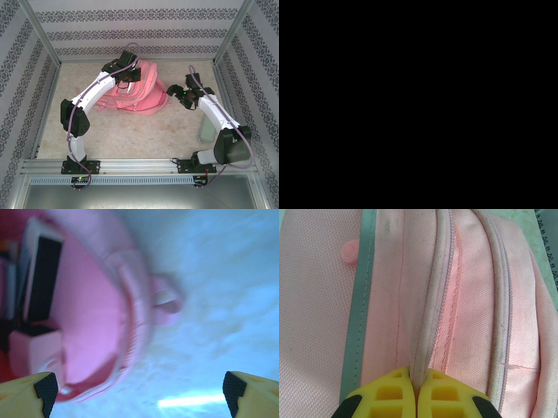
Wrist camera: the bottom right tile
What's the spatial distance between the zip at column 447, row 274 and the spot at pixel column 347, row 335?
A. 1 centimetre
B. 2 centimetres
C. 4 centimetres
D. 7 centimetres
D.
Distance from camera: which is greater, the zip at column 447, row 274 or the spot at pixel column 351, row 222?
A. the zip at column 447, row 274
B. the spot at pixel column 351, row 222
B.
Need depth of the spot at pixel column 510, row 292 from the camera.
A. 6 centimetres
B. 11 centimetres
B.
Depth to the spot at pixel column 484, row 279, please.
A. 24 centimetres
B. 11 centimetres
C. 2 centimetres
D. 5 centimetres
B.
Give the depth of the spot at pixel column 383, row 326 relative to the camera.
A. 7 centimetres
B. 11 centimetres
B.
